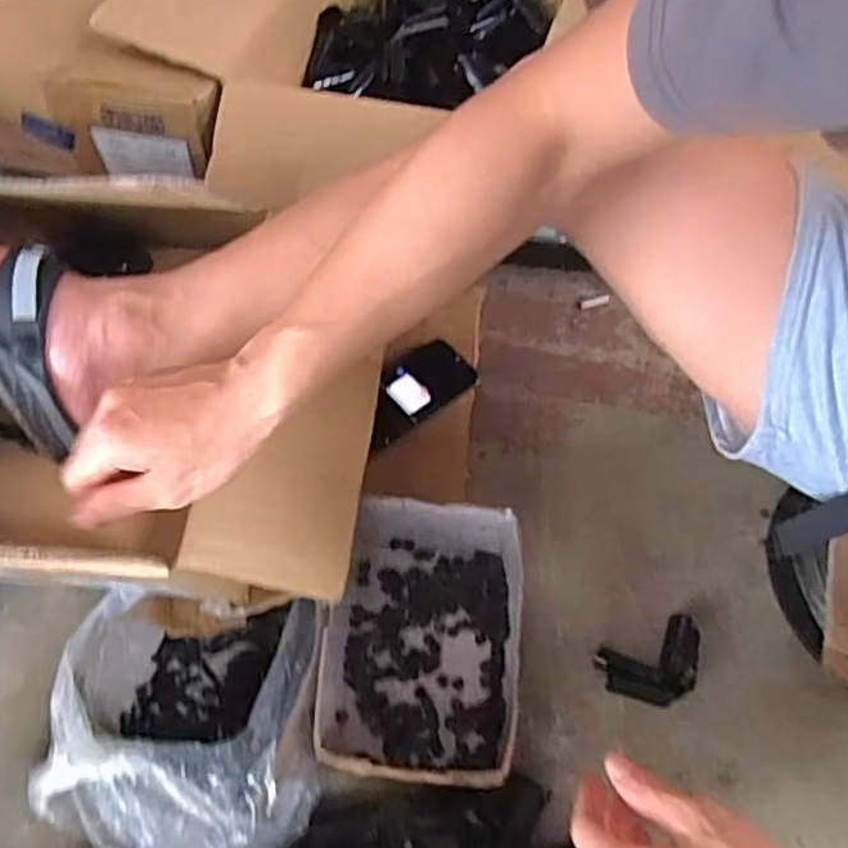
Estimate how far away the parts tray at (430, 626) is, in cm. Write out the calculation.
Endpoints: (418, 500), (418, 782)
True size ~ 23.4 cm
Size in pixels = 782 - 500 = 282 px
Focal length ~ 770 px
Distance = focal length * true size / size in pixels = 770 * 23.4 / 282 = 63.9 cm
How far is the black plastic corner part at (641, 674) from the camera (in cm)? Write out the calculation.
Endpoints: (592, 658), (700, 658)
True size ~ 8.9 cm
Size in pixels = 700 - 592 = 108 px
Distance = focal length * true size / size in pixels = 770 * 8.9 / 108 = 63.5 cm
